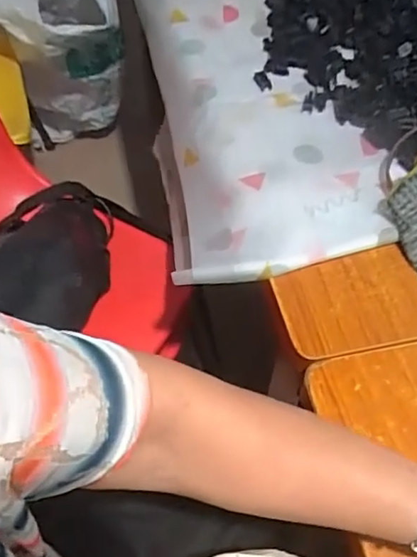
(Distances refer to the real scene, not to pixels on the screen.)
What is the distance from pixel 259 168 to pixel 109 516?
1.219 feet

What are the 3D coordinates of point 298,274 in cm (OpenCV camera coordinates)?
(8.4, 0.2, 53.5)

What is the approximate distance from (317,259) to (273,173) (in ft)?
0.364

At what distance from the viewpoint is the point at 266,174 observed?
1.977ft

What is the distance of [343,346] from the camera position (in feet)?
1.615

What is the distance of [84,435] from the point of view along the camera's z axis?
0.867ft

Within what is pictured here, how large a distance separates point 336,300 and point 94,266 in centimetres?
33.3

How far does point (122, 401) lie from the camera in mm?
287

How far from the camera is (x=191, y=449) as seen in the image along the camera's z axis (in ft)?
1.077

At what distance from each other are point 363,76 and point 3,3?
65.8 centimetres

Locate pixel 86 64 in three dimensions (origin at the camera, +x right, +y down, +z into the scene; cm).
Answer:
(-23.1, -39.0, 117.7)

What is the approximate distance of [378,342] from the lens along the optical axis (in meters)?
0.494

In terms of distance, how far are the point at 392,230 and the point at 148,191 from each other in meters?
1.093

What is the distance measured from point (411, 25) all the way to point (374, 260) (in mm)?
355

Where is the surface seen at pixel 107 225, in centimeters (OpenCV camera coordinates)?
(-13.4, -6.3, 79.0)

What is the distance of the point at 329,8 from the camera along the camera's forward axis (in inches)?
30.19

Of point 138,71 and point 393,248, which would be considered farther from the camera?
point 138,71

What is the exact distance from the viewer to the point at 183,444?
0.325 metres

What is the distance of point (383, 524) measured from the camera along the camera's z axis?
0.331 meters

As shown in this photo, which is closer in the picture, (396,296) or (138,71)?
(396,296)
